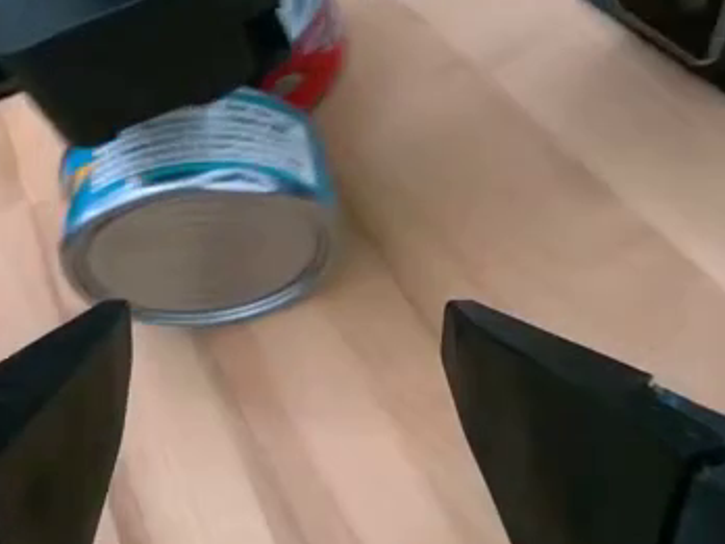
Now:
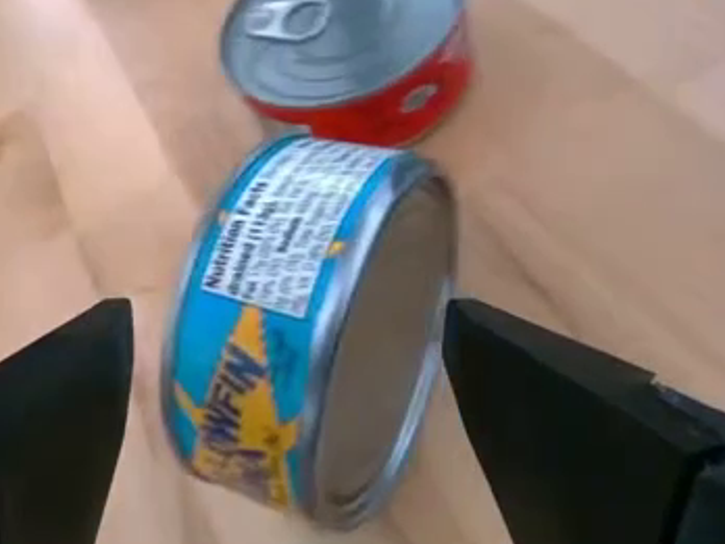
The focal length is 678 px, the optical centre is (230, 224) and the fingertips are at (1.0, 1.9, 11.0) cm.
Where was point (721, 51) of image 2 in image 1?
[537, 36]
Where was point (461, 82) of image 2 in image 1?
[330, 72]
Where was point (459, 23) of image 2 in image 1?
[319, 18]
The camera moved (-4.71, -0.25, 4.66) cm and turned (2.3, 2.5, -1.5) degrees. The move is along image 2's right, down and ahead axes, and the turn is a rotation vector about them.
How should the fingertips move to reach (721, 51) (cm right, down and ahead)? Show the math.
In image 1: (537, 36)
Lens distortion: small
With the camera's turn undone = (537, 36) rotated by (-2.3, -2.5, 1.5) degrees = (503, 76)
Parallax in x = 503 − 721 = -218 px
Pixels from centre = 503 − 230 = 273 px
Depth = (focal length × move right − pixels from centre × move ahead) / parallax = (678 × (-4.71) − 273 × 4.66) / (-218) = (-3193.38 − 1272.18) / (-218) = -4465.56 / (-218) = 20.5 cm
Right of the camera ≈ 15.1 cm
Down from the camera ≈ -5.3 cm
Offset = (right, down, depth) − fingertips = (15.1, -5.3, 20.5) − (1.0, 1.9, 11.0) = (14.1, -7.2, 9.5) cm
Would the fingertips close on that exact spot? no
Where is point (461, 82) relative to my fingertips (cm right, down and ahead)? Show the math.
In image 1: (330, 72)
Lens distortion: small
With the camera's turn undone = (330, 72) rotated by (-2.3, -2.5, 1.5) degrees = (303, 103)
Parallax in x = 303 − 461 = -158 px
Pixels from centre = 303 − 230 = 73 px
Depth = (focal length × move right − pixels from centre × move ahead) / parallax = (678 × (-4.71) − 73 × 4.66) / (-158) = (-3193.38 − 340.18) / (-158) = -3533.56 / (-158) = 22.4 cm
Right of the camera = (x − centre x) × depth / focal length = (461 − 230) × 22.4 / 678 = 7.6 cm
Down from the camera = (y − centre y) × depth / focal length = (82 − 224) × 22.4 / 678 = -4.7 cm
Offset = (right, down, depth) − fingertips = (7.6, -4.7, 22.4) − (1.0, 1.9, 11.0) = (6.6, -6.6, 11.4) cm
Would the fingertips close on that exact spot? no
